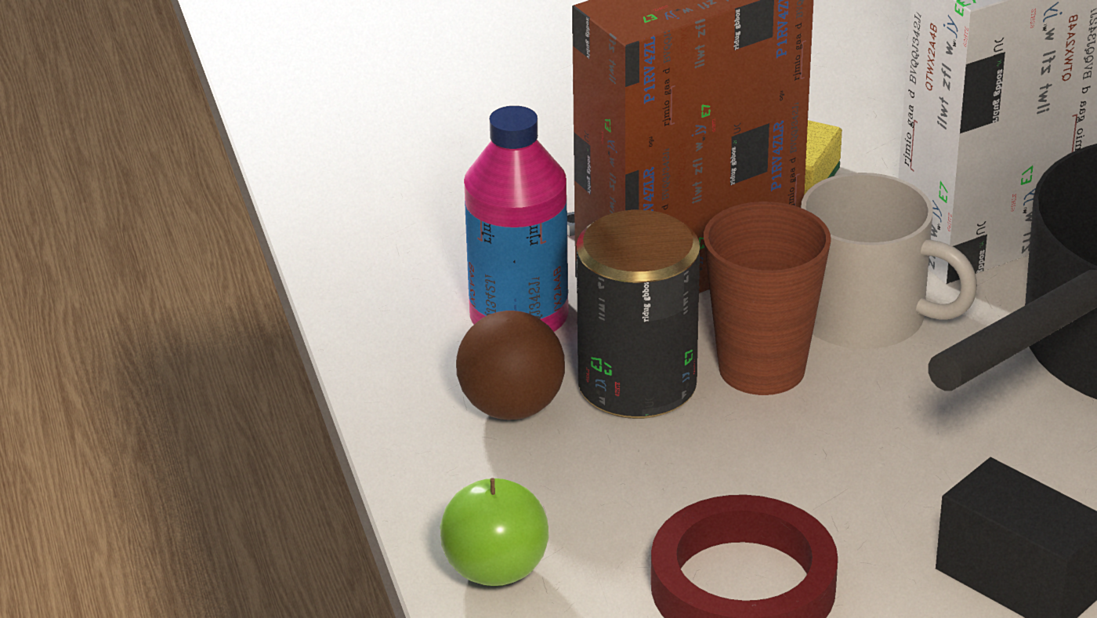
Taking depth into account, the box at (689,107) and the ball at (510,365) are 0.2m apart.
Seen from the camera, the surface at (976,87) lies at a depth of 1.6m.
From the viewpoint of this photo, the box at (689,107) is 1.6m away.
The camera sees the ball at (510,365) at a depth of 1.6m.
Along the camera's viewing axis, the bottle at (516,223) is 1.6m out.
